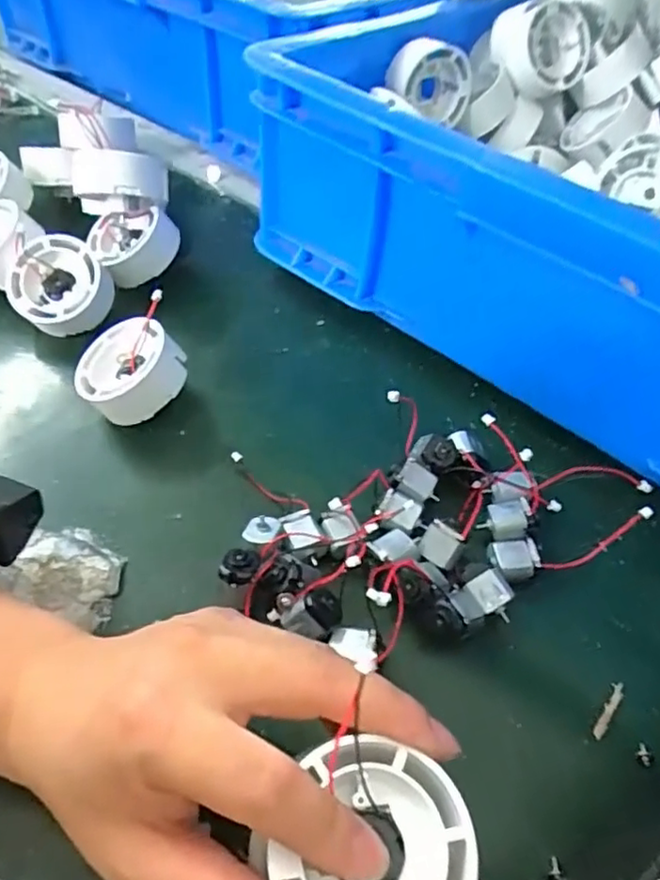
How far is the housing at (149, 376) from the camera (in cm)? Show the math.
Endpoints: (88, 404), (169, 335)
True size ≈ 5.8 cm
Size in pixels = √((169 - 88)² + (404 - 335)²) = 106 px
Focal length ≈ 630 px
Distance = focal length × true size / size in pixels = 630 × 5.8 / 106 = 34.5 cm
